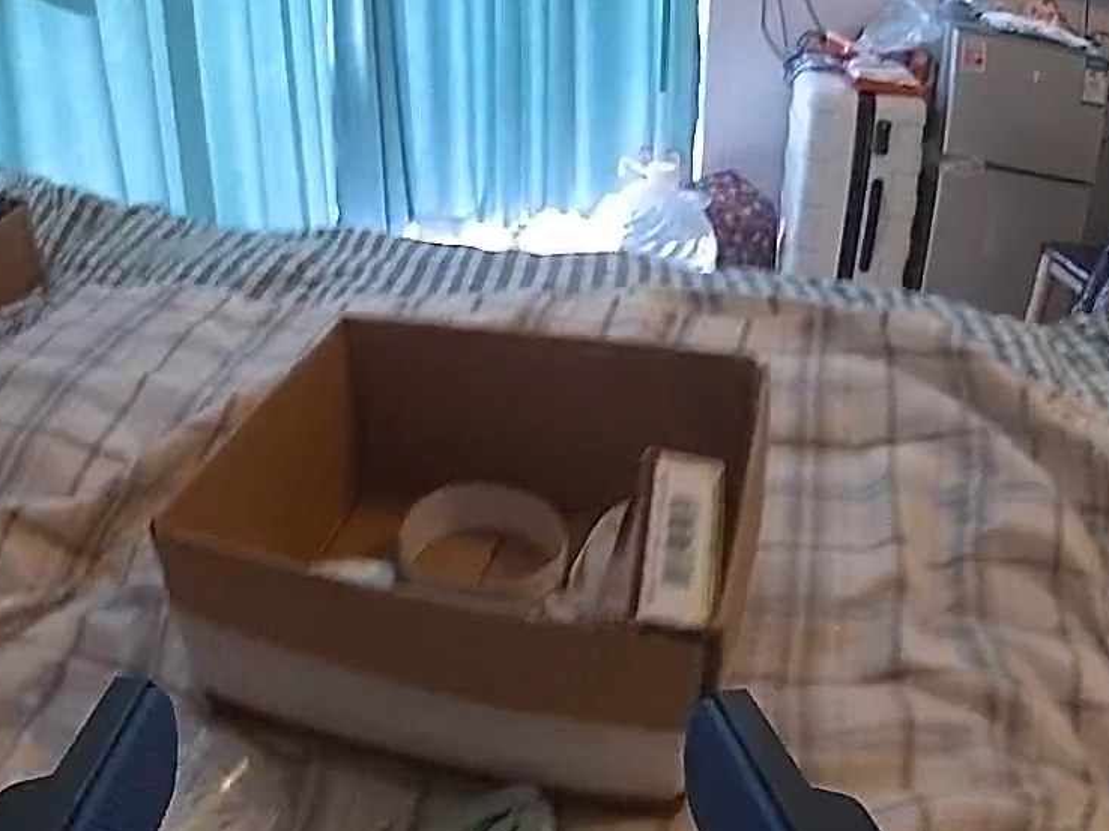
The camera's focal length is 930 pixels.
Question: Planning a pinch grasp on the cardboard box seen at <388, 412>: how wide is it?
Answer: 9 inches

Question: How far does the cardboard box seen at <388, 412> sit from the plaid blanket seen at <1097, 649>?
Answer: 16 inches

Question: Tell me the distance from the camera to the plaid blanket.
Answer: 15 inches

